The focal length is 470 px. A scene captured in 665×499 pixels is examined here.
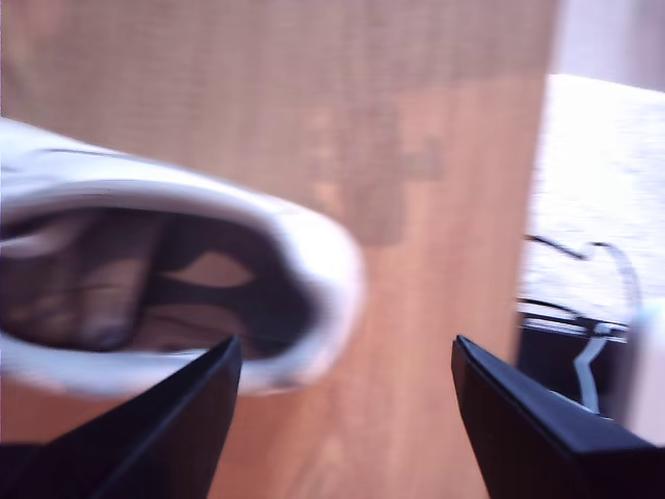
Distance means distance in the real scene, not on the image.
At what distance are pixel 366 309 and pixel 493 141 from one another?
111mm

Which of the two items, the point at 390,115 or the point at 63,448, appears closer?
the point at 63,448

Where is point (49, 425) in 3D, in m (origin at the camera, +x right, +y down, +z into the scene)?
(-0.148, 0.090, 0.242)

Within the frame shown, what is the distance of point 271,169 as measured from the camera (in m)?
0.245

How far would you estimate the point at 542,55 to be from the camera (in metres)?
0.252

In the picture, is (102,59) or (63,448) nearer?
(63,448)

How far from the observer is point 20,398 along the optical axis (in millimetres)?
241

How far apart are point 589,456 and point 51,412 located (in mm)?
255

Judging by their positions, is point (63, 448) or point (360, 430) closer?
point (63, 448)

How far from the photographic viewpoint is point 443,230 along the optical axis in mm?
251

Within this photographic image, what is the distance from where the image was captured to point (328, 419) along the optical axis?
0.249 metres

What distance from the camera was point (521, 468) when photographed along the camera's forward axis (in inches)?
3.71

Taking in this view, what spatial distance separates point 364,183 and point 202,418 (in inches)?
6.61

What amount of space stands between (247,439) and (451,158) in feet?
0.597

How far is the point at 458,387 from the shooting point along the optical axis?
12.7cm

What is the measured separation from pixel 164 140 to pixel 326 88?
0.285 ft

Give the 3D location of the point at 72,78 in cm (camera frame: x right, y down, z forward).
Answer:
(-13.3, -8.6, 23.7)

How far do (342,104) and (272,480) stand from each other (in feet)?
0.656

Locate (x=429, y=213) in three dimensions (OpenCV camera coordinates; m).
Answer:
(0.048, -0.019, 0.250)

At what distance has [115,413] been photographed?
0.293 ft

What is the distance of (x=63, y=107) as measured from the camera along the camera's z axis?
0.237m
